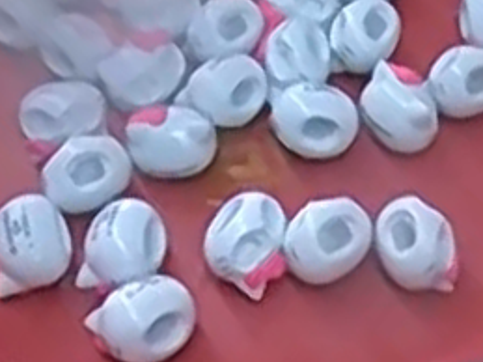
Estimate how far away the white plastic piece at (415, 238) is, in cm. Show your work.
Edges: (415, 196), (416, 291)
True size: about 2.6 cm
Size in the image = sqrt((416 - 415)^2 + (291 - 196)^2) = 95 px
Focal length: about 1250 px
Distance = focal length * true size / size in the image = 1250 * 2.6 / 95 = 34.2 cm
